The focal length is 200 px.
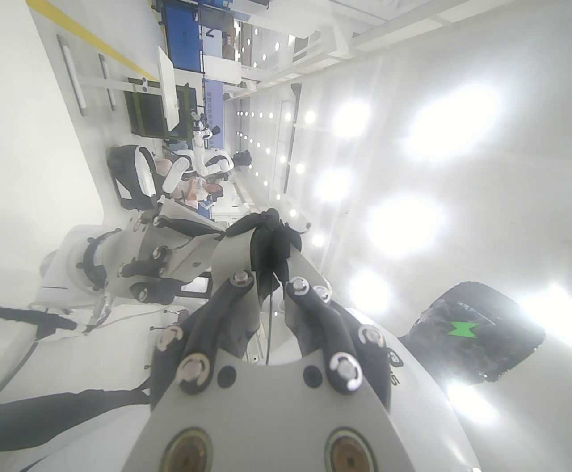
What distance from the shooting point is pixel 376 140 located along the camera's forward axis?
4199 mm

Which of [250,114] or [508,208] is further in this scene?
[250,114]

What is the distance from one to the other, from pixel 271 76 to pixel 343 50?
7.766 ft

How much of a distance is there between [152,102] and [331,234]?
4535mm

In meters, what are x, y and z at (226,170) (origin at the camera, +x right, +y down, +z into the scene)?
(-0.570, -0.746, 2.325)

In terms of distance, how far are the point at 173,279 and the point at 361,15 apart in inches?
252.00

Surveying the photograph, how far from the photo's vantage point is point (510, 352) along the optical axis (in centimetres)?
35.3

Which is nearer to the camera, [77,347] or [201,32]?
[77,347]

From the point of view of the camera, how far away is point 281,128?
6.395m

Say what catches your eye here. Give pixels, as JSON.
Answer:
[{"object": "strap", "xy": [270, 328]}]

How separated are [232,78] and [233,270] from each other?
7.471 meters

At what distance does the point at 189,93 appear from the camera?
255.9 centimetres

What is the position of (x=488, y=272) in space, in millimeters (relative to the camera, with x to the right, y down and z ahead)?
(3374, 600, 3152)

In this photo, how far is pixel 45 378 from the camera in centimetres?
114.4

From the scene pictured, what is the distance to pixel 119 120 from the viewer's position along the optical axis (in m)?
2.246

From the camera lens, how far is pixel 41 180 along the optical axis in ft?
1.164

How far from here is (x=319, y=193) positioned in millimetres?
5534

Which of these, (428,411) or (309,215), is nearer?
(428,411)
